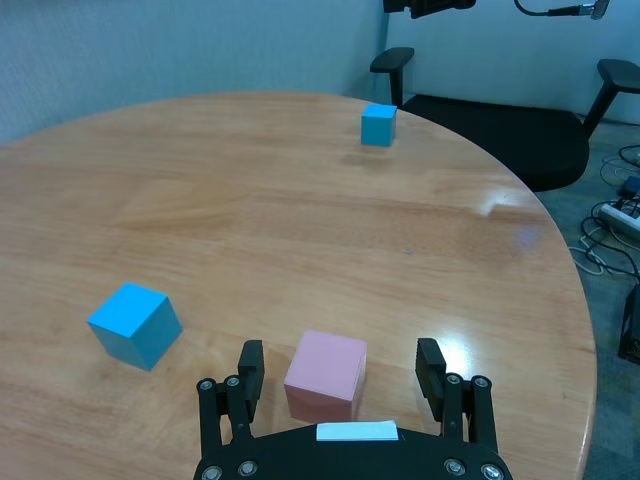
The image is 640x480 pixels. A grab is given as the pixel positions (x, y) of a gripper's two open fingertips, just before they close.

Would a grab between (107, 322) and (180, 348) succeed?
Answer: Yes

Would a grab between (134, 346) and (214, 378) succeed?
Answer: No

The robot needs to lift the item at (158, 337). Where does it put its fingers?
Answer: [[99, 378], [178, 298]]

